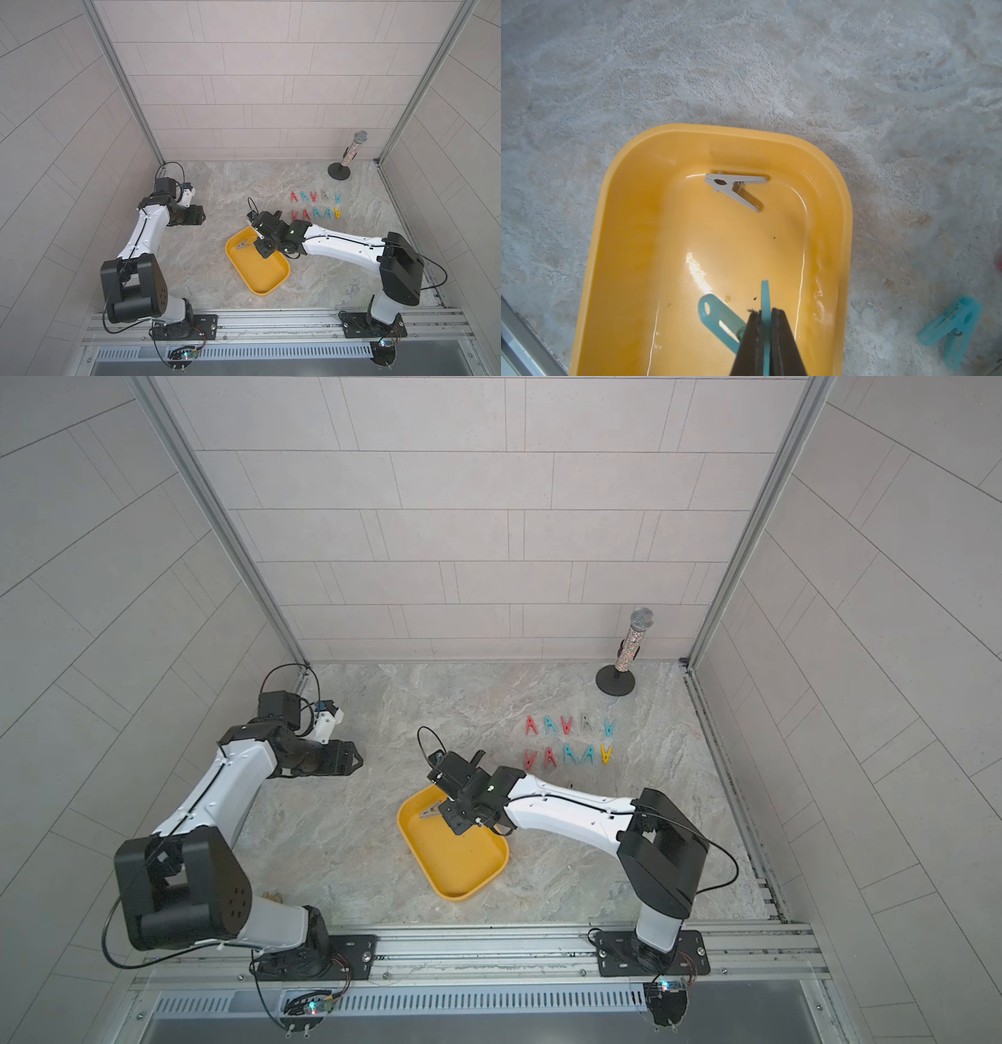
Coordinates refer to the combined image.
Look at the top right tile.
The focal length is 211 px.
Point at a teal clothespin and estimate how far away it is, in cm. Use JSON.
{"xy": [718, 317], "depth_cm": 18.7}
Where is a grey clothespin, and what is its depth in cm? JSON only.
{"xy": [734, 187], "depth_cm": 19.4}
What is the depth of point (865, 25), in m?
0.213
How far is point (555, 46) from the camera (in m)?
0.229
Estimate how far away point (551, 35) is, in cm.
23.0
